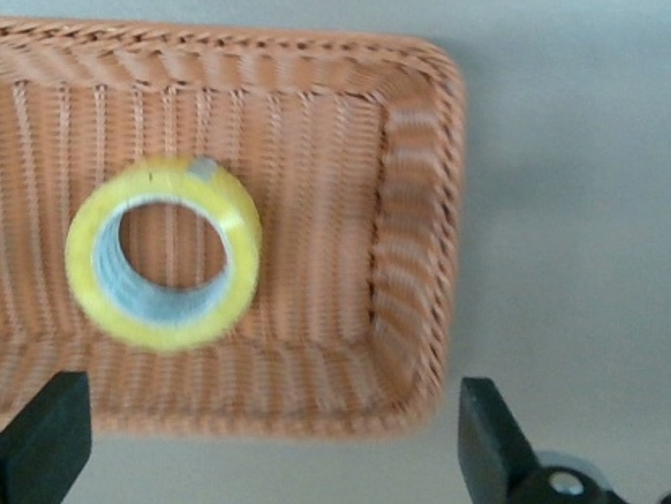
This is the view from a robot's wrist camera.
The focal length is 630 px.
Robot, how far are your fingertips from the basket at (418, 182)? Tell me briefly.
I'd put it at 23.2 cm.
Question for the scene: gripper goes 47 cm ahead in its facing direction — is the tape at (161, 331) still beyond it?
no
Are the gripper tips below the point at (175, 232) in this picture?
Yes.
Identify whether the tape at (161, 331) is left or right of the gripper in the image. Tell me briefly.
I'm going with left.
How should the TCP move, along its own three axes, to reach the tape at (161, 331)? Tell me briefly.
Shift 8.3 cm left, 5.0 cm down and 20.7 cm forward.
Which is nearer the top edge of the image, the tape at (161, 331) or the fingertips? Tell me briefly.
The tape at (161, 331) is nearer the top of the image than the fingertips.
